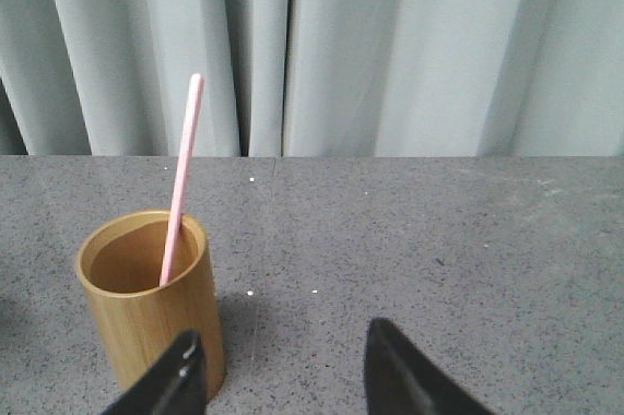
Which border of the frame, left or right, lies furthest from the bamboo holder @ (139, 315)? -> Right
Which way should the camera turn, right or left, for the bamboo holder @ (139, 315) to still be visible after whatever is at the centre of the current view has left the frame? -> Left
